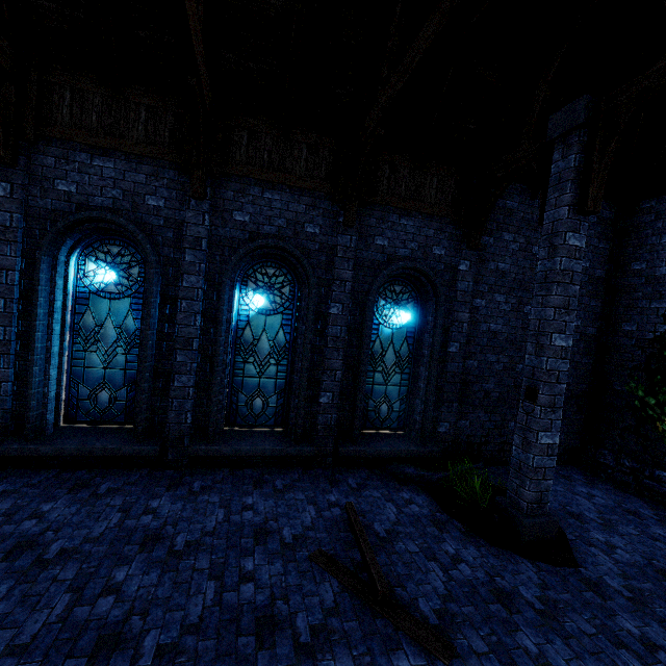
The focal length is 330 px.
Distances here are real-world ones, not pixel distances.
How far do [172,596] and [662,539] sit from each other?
8.12 metres

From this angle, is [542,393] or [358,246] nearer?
[542,393]

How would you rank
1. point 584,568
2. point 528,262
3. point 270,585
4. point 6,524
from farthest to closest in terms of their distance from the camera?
point 528,262
point 584,568
point 6,524
point 270,585

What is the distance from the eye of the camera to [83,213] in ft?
18.8

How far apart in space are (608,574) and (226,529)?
572cm

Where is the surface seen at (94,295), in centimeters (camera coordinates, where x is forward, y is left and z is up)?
(644, 462, 73)

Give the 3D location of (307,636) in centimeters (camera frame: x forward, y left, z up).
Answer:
(349, 27, -318)

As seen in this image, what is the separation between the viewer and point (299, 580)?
421 centimetres

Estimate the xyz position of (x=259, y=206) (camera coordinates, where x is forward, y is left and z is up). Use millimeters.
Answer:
(6691, 1474, 2541)

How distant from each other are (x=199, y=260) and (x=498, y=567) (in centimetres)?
711

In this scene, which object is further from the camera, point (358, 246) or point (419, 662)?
point (358, 246)

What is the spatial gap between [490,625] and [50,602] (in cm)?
488

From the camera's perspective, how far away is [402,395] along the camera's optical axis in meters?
8.20

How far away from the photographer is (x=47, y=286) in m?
5.80

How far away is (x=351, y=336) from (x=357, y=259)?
1689 millimetres

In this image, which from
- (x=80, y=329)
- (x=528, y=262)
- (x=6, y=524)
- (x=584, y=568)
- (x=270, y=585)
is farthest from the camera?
(x=528, y=262)

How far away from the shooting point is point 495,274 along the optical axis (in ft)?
26.7

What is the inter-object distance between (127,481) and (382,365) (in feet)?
18.4

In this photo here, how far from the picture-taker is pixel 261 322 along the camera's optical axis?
725 centimetres

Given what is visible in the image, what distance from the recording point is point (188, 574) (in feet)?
13.5

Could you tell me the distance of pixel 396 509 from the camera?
19.9 ft

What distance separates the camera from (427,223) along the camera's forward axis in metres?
7.61

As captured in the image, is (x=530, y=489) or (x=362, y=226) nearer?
(x=530, y=489)
